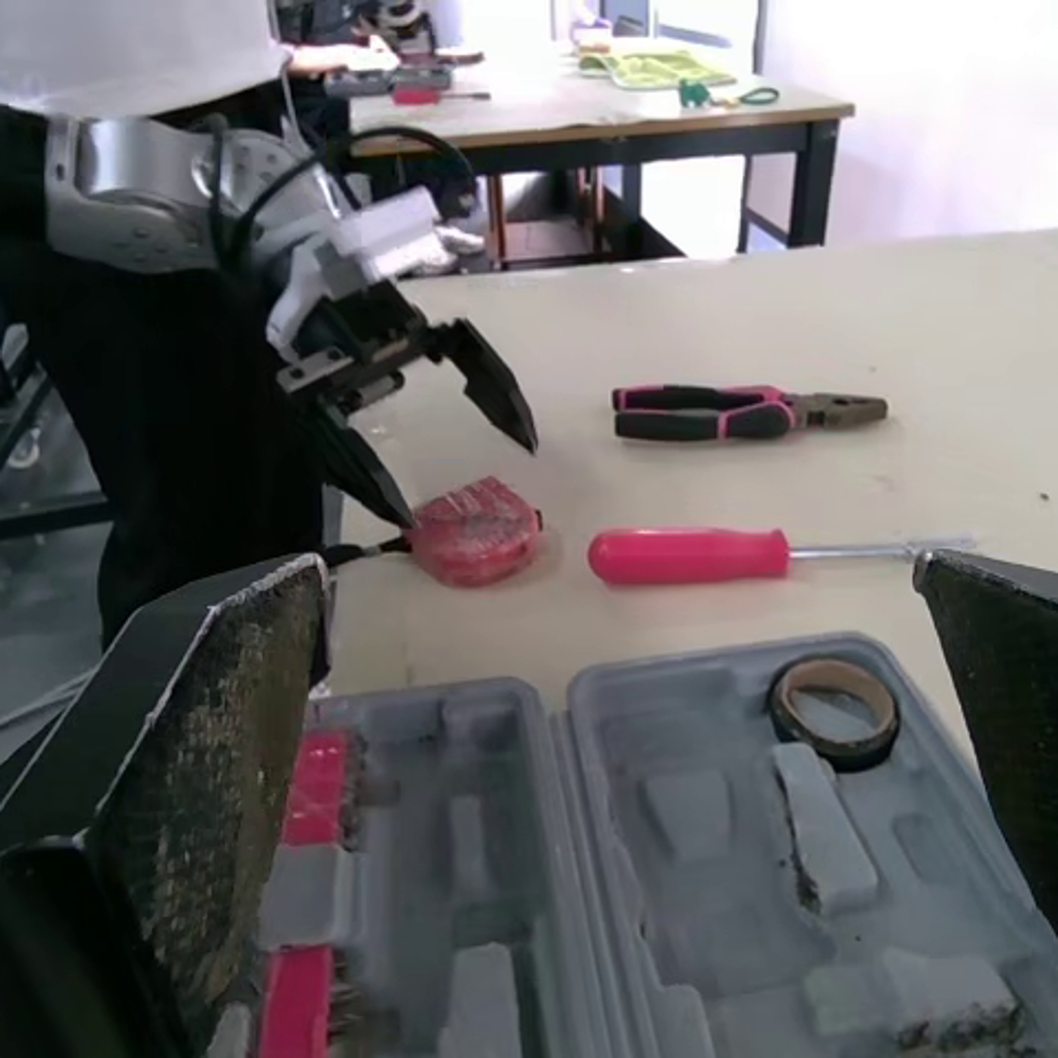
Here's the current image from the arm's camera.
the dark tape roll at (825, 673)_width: 4.2 cm
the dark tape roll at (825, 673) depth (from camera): 30.4 cm
